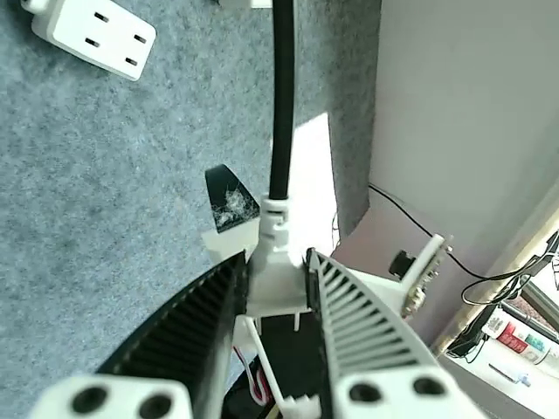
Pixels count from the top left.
In this photo, does the spot at <189, 174> lie less than 10 centimeters from the point the shot was taken from? (yes/no)
=> no
Tell me how far into the scene the white two-prong plug seen at <278, 284> sits, measured from the camera. Answer in cm.
=> 12.7
How much distance separates the camera from the white outlet socket block seen at <92, 35>? Answer in cm.
=> 18.2
Length of the straight line joining the white outlet socket block seen at <92, 35> and the white two-prong plug seen at <278, 284>? Answer in cm.
=> 14.6
is the spot at <337, 111> further away than 20 centimeters from cam
(yes/no)
=> yes
Out of the spot at <71, 103> and the spot at <271, 80>, which one is the farther away?
=> spot at <271, 80>
Estimate the distance between the camera and the spot at <285, 149>. Answer in cm.
=> 11.6
